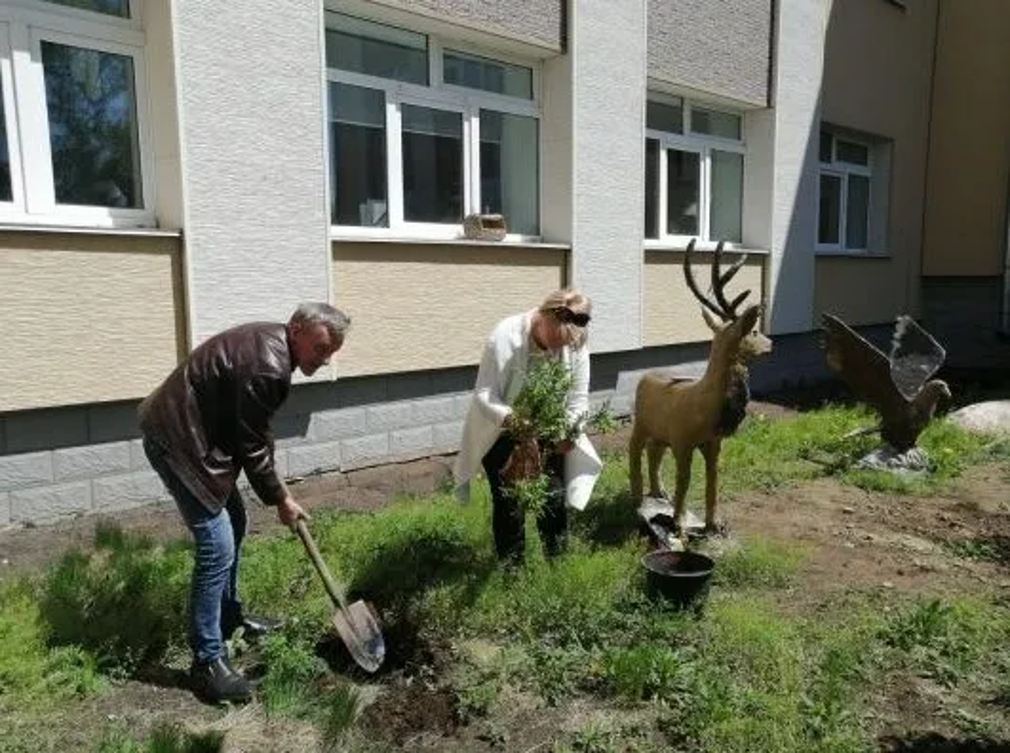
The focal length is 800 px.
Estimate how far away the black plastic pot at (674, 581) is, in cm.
385.5
